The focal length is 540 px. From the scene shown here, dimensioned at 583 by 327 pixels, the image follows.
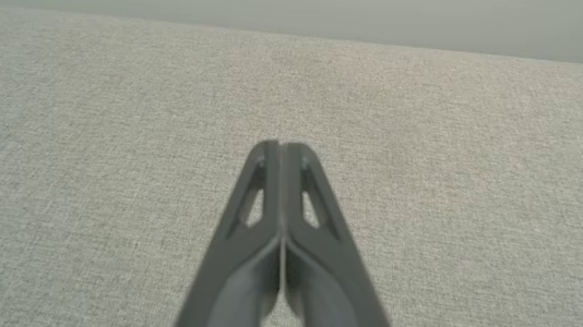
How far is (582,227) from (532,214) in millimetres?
27

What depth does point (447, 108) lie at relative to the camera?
1.238 feet

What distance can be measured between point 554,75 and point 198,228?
32.1cm

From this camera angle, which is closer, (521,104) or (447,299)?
(447,299)

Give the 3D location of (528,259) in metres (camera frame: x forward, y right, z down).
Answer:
(0.282, 0.120, 0.048)

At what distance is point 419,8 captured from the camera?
61.7 cm

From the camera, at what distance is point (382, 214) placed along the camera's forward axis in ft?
0.969

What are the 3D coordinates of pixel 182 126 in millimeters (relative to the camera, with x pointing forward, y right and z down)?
(335, -69, -23)

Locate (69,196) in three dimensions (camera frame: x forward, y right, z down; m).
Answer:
(0.284, -0.119, 0.018)

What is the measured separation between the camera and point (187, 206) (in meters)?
0.286

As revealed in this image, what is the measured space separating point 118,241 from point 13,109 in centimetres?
13.9

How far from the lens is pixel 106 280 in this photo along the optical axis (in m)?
0.250

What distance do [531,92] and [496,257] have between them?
18.1 cm

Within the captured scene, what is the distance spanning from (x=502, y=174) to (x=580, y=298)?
0.084 m

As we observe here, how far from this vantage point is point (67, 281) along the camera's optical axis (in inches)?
9.75

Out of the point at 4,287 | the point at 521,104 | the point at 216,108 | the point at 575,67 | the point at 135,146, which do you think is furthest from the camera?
the point at 575,67

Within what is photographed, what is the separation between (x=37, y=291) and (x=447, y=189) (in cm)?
22.1

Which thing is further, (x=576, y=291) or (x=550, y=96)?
(x=550, y=96)

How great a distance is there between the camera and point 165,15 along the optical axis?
27.03 inches

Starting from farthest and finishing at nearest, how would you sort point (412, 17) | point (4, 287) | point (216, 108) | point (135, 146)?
point (412, 17) > point (216, 108) > point (135, 146) > point (4, 287)

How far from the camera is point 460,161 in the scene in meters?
0.334

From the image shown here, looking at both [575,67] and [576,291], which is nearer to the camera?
[576,291]

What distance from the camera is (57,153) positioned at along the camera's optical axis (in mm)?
308
